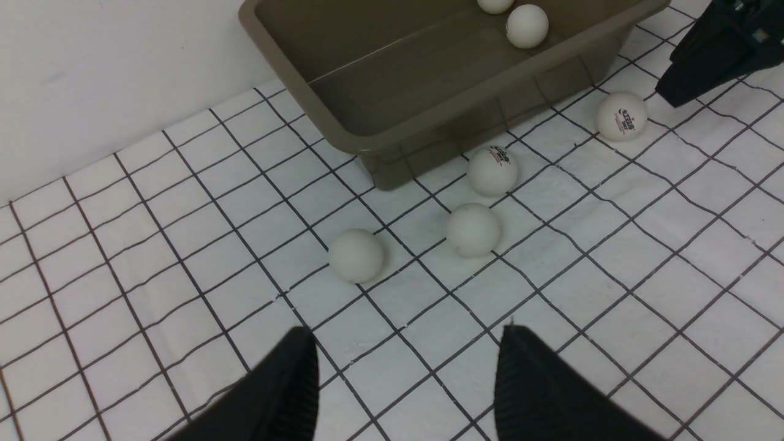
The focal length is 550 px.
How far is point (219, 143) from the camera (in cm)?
51.5
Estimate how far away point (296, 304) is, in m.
0.41
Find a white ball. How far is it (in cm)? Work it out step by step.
Pixel: (472, 224)
Edges: (453, 211), (491, 249)
Size in the image = sqrt((491 - 453)**2 + (249 - 211)**2) = 54 px
Physical size ~ 3.9 cm
Depth = focal length * physical size / size in the image = 550 * 3.9 / 54 = 39.7 cm
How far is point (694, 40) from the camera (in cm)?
37.2
